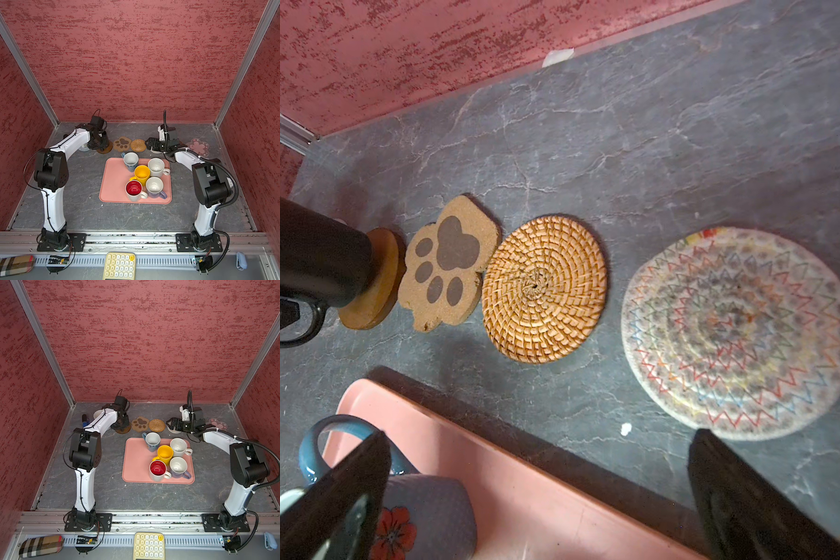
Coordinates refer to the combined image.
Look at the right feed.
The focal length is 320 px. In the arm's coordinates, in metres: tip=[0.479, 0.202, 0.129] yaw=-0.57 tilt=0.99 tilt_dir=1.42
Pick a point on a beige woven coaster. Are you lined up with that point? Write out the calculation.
Beige woven coaster: at (739, 334)
Spot straight below the gripper: (633, 432)
Error right in the picture ≈ 0.063 m
Error up in the picture ≈ 0.045 m
Picture right, in the arm's axes = (cos(yaw), sin(yaw)) = (cos(-0.57), sin(-0.57)) = (0.842, -0.540)
Picture up, in the arm's axes = (-sin(yaw), cos(yaw)) = (0.540, 0.842)
Move = error right × picture right + error up × picture up = 0.063 × (0.842, -0.540) + 0.045 × (0.540, 0.842) = (0.077, 0.004) m
Target = tip + move = (0.479, 0.202) + (0.077, 0.004) = (0.556, 0.206) m
Distance to move = √(0.077² + 0.004²) = 0.077 m
Lined up (within 0.02 m)? 0.077 ≥ 0.02, so no
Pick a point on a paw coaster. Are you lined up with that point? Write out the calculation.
Paw coaster: at (445, 262)
Spot straight below the gripper: (633, 432)
Error right in the picture ≈ -0.154 m
Error up in the picture ≈ 0.134 m
Picture right, in the arm's axes = (cos(yaw), sin(yaw)) = (cos(-0.57), sin(-0.57)) = (0.842, -0.540)
Picture up, in the arm's axes = (-sin(yaw), cos(yaw)) = (0.540, 0.842)
Move = error right × picture right + error up × picture up = -0.154 × (0.842, -0.540) + 0.134 × (0.540, 0.842) = (-0.057, 0.196) m
Target = tip + move = (0.479, 0.202) + (-0.057, 0.196) = (0.422, 0.398) m
Distance to move = √((-0.057)² + 0.196²) = 0.204 m
Lined up (within 0.02 m)? 0.204 ≥ 0.02, so no
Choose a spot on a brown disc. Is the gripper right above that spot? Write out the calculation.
Brown disc: at (382, 281)
Spot straight below the gripper: (633, 432)
Error right in the picture ≈ -0.240 m
Error up in the picture ≈ 0.132 m
Picture right, in the arm's axes = (cos(yaw), sin(yaw)) = (cos(-0.57), sin(-0.57)) = (0.842, -0.540)
Picture up, in the arm's axes = (-sin(yaw), cos(yaw)) = (0.540, 0.842)
Move = error right × picture right + error up × picture up = -0.240 × (0.842, -0.540) + 0.132 × (0.540, 0.842) = (-0.131, 0.241) m
Target = tip + move = (0.479, 0.202) + (-0.131, 0.241) = (0.348, 0.443) m
Distance to move = √((-0.131)² + 0.241²) = 0.274 m
Lined up (within 0.02 m)? 0.274 ≥ 0.02, so no
